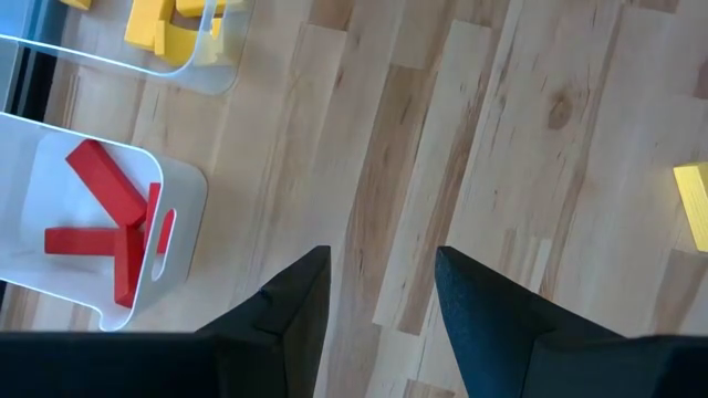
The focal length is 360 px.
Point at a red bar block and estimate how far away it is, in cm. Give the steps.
Location: (92, 164)
Opposite edges: (78, 146), (139, 223)
Apparent size = sqrt((139 - 78)**2 + (223 - 146)**2) = 98 px
Real size ~ 9.3 cm
Distance = focal length * real size / apparent size = 360 * 9.3 / 98 = 34.2 cm
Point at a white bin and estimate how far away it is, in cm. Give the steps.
Location: (48, 200)
Opposite edges: (67, 298), (107, 141)
Apparent size = sqrt((107 - 67)**2 + (298 - 141)**2) = 162 px
Real size ~ 14.6 cm
Distance = focal length * real size / apparent size = 360 * 14.6 / 162 = 32.4 cm
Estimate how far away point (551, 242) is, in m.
0.310
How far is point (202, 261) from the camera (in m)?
0.339
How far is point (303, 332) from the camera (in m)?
0.070
